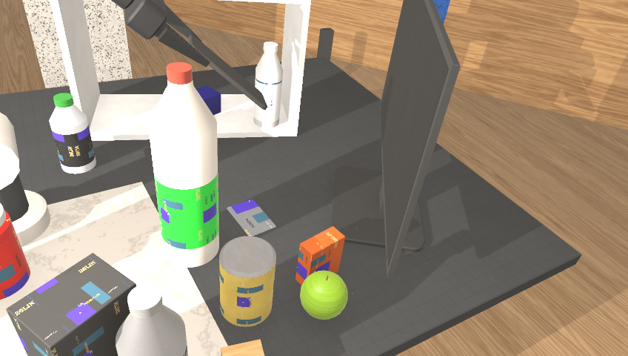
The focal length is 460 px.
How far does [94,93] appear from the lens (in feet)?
3.343

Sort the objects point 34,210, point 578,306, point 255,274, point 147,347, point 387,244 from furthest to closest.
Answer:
1. point 578,306
2. point 34,210
3. point 387,244
4. point 255,274
5. point 147,347

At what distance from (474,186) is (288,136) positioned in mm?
422

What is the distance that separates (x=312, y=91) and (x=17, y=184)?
2.468 ft

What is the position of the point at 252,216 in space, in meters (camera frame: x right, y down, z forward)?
(-0.111, 0.068, 0.817)

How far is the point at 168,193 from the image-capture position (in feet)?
2.043

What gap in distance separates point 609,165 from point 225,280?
8.479 feet

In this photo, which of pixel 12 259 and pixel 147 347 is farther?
pixel 12 259

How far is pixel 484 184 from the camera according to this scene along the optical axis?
98.0 cm

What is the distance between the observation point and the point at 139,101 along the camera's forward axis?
1.071m

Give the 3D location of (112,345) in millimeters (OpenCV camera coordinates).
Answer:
(-208, 173, 472)

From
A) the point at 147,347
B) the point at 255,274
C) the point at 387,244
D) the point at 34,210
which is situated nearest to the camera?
the point at 147,347

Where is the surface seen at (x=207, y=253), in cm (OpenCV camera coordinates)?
(-16.5, 11.7, 70.9)

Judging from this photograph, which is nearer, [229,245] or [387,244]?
[229,245]

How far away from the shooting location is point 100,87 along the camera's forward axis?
1.129 metres

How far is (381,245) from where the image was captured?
0.786 metres

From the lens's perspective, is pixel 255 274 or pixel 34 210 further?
pixel 34 210

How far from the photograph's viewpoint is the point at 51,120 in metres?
0.802

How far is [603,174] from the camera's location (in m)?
2.414

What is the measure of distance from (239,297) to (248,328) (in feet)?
0.220

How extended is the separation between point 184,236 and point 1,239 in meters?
0.226

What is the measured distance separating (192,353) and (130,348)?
17.8 centimetres

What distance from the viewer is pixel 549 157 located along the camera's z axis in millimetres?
2493
